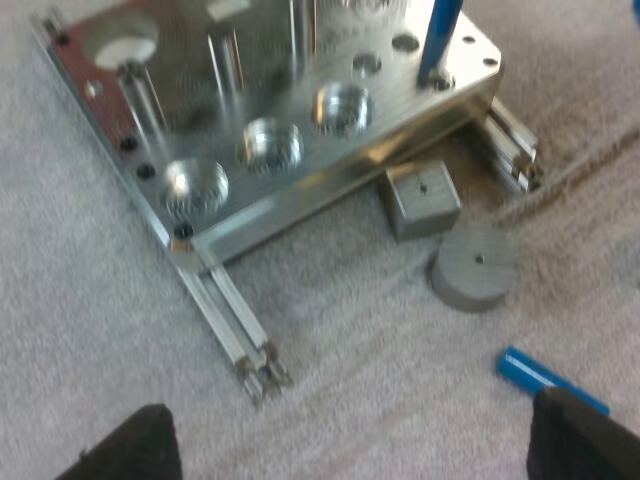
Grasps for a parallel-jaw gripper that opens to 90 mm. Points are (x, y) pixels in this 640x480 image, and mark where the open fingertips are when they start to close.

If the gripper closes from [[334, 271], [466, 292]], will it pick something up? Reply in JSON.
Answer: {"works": false, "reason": "finger_hits_object"}

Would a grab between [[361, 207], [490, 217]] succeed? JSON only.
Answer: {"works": false, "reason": "misses"}

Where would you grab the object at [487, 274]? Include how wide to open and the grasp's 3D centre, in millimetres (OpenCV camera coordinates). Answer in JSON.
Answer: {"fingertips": [[402, 266], [538, 273]], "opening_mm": 86, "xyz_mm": [88, 12, 390]}

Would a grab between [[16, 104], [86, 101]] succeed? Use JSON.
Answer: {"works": false, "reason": "misses"}

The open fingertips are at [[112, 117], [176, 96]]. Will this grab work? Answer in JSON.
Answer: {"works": true}

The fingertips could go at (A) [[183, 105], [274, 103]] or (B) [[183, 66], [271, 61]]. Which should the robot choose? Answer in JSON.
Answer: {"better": "B", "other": "misses"}

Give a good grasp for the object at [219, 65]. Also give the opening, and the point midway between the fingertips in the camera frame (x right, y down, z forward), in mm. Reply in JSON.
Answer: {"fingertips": [[195, 74], [258, 64]], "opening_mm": 38, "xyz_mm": [-64, -110, 372]}

